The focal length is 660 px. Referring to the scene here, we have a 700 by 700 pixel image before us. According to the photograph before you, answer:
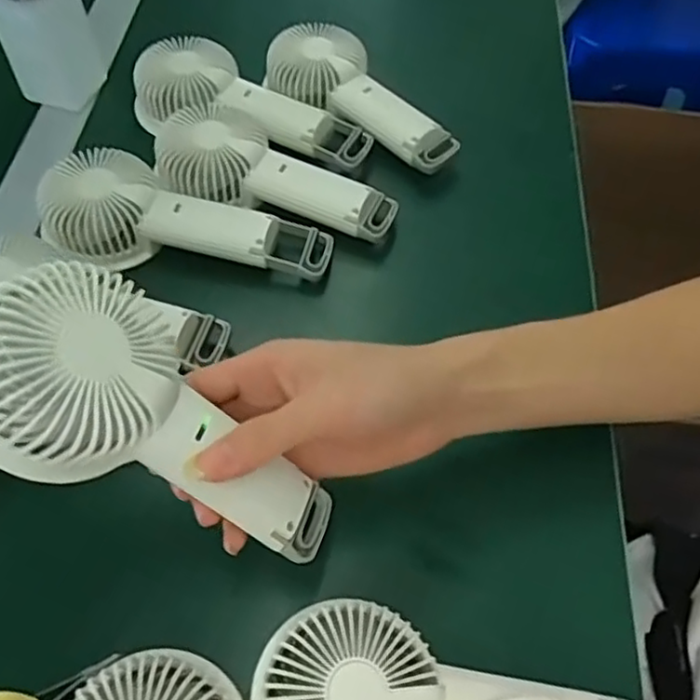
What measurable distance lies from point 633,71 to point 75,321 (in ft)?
3.584

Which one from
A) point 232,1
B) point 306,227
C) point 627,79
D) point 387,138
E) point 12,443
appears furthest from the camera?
point 627,79

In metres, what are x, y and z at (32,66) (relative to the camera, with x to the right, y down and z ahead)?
(-0.249, -0.222, 0.515)

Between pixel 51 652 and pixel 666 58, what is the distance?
3.782 ft

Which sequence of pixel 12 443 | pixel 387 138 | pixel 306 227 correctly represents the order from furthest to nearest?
pixel 387 138 → pixel 306 227 → pixel 12 443

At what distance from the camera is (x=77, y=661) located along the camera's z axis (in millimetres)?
463

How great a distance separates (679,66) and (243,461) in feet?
3.581

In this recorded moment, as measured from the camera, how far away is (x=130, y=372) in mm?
265

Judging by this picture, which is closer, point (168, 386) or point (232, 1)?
point (168, 386)

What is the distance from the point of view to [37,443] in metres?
0.255

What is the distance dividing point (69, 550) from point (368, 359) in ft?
1.058

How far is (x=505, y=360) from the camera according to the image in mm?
340

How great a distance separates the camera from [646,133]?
86.9 cm

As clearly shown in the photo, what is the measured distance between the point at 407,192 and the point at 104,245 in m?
0.222

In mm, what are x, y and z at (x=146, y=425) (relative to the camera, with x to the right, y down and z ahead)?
(-83, 31, 267)

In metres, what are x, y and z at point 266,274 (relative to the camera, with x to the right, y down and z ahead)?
(-0.058, -0.053, 0.456)

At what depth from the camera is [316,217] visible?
0.472 metres

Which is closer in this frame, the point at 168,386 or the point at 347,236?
the point at 168,386

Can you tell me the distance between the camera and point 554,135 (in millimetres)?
902

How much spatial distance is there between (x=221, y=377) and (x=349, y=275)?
17.4 cm

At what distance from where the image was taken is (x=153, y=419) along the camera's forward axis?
26.8cm

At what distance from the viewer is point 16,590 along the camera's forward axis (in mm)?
467

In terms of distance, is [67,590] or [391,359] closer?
[391,359]
